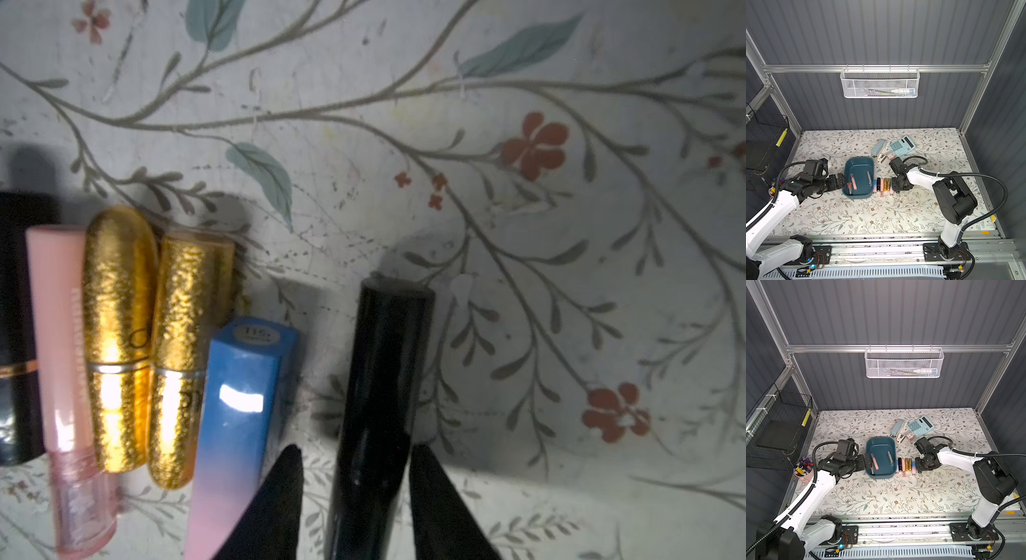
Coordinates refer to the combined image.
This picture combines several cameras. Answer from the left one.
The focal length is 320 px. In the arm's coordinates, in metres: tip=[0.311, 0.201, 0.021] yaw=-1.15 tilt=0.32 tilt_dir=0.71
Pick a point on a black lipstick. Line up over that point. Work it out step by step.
Black lipstick: pixel (378, 388)
Where the gripper would land: (362, 464)
Offset right in the picture ≈ 0.005 m
Offset up in the picture ≈ 0.028 m
Picture right, in the arm's axes = (cos(yaw), sin(yaw)) = (cos(-1.15), sin(-1.15)) = (0.408, -0.913)
Picture up, in the arm's axes = (-sin(yaw), cos(yaw)) = (0.913, 0.408)
Move = offset right × picture right + offset up × picture up = 0.005 × (0.408, -0.913) + 0.028 × (0.913, 0.408) = (0.028, 0.007) m
New position = tip + move = (0.311, 0.201) + (0.028, 0.007) = (0.339, 0.208) m
Length of the move = √(0.028² + 0.007²) = 0.029 m
Lined up before the move (within 0.02 m)? 0.029 ≥ 0.02, so no
